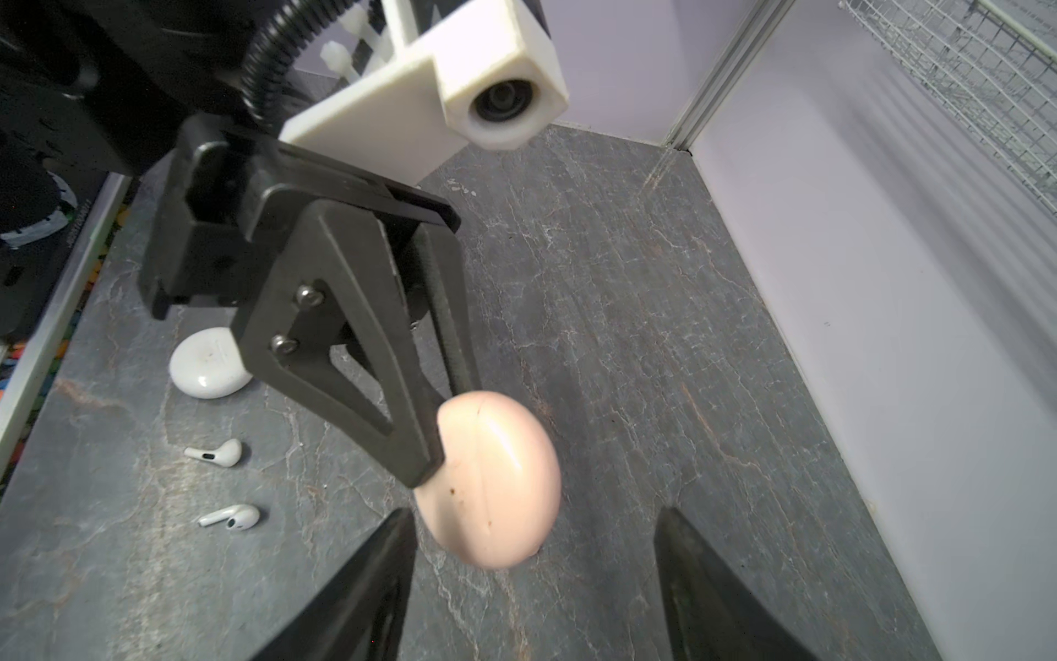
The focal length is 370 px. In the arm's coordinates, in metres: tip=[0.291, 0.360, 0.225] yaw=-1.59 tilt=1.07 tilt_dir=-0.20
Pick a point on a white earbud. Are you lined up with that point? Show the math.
White earbud: at (244, 515)
Where the gripper would land if lowered vertically: (533, 532)
Offset right in the picture ~ -0.123 m
Offset up in the picture ~ 0.021 m
Picture right, in the arm's axes = (cos(yaw), sin(yaw)) = (cos(-1.59), sin(-1.59)) = (-0.019, -1.000)
Picture up, in the arm's axes = (-sin(yaw), cos(yaw)) = (1.000, -0.019)
Move = offset right * picture right + offset up * picture up = -0.123 * (-0.019, -1.000) + 0.021 * (1.000, -0.019) = (0.023, 0.123) m
Goal = tip + move = (0.291, 0.360) + (0.023, 0.123) = (0.314, 0.483) m
Length of the move = sqrt(0.023**2 + 0.123**2) = 0.125 m
Lined up (within 0.02 m)? 0.125 >= 0.02, so no
